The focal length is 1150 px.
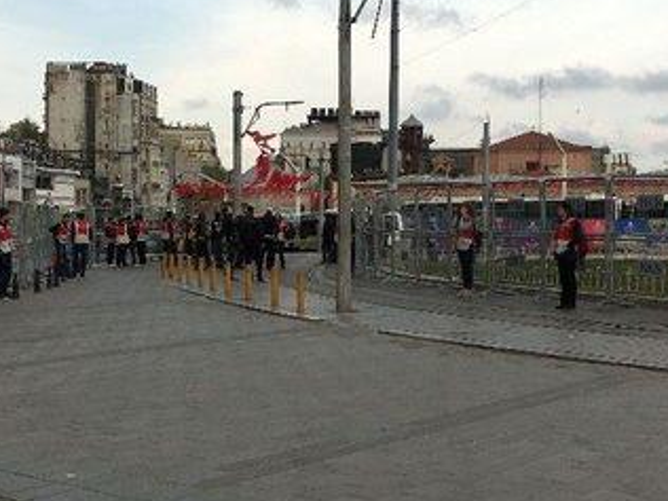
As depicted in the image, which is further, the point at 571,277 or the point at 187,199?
the point at 187,199

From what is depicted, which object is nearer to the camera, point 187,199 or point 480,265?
point 480,265

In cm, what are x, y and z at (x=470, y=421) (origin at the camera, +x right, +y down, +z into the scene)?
(106, 133, 897)

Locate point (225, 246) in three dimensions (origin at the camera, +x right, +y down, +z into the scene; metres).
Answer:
(-2.82, -0.11, 29.73)

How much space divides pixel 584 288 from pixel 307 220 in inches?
1462

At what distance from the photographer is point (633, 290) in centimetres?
1821

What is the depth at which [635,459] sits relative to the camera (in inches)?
297

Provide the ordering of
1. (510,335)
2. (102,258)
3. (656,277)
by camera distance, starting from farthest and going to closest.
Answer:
(102,258)
(656,277)
(510,335)

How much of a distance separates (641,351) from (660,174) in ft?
14.3

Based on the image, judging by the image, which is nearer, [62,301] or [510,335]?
[510,335]

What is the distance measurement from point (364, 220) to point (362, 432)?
1975cm

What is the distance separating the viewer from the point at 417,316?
18021mm

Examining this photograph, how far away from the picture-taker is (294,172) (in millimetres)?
41063

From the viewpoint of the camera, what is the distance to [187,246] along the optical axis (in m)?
34.5

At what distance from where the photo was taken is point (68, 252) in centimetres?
3123

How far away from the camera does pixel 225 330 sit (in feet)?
52.7

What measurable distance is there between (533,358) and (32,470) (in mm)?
7139

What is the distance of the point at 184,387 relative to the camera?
1063 centimetres

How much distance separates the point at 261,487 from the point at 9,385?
190 inches

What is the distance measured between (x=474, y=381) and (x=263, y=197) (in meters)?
29.9

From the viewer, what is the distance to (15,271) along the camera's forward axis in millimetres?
24720

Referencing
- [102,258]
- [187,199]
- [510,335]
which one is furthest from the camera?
[187,199]

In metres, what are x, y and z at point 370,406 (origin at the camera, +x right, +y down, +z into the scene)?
(0.31, 1.31, 9.66)
